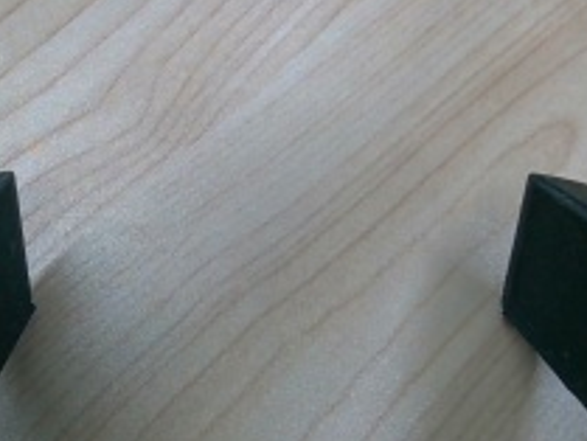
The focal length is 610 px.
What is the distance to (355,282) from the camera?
0.107 m

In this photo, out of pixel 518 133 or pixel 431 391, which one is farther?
pixel 518 133

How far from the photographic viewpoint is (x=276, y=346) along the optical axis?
0.330 ft

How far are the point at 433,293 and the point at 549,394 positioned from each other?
24 millimetres

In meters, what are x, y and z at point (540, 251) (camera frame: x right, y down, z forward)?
(0.035, 0.004, 0.091)

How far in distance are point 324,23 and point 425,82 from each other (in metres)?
0.024

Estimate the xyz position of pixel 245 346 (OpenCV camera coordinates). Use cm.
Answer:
(-0.8, 2.1, 10.0)

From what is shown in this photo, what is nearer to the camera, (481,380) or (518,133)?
(481,380)

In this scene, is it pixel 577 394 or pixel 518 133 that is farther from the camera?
pixel 518 133

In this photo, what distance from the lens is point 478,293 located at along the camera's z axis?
0.108 metres

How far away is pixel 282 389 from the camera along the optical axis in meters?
0.098

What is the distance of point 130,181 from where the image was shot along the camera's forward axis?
0.360ft

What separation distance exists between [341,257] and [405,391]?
2.5 centimetres

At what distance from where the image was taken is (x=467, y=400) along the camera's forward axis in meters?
0.100

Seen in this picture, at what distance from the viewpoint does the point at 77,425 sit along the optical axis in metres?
0.092

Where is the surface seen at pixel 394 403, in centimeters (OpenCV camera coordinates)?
(1.6, 2.9, 9.9)

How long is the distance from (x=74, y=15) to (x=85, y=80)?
1.7cm

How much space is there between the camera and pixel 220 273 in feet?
0.343

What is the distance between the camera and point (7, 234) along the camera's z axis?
0.083m
